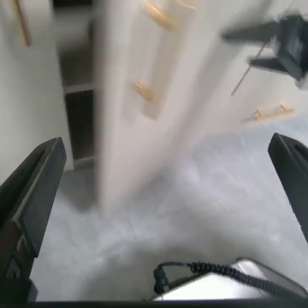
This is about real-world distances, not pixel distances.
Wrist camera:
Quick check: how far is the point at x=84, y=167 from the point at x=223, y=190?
roughly 465 millimeters

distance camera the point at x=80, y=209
roughly 802 millimeters

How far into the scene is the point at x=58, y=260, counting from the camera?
roughly 729 millimeters

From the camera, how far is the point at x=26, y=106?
roughly 479 millimeters

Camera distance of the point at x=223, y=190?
roughly 941 millimeters

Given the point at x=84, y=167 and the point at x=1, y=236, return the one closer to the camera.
the point at x=1, y=236

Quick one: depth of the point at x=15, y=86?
roughly 433 millimeters

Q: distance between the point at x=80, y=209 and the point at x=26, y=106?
roughly 404 millimeters

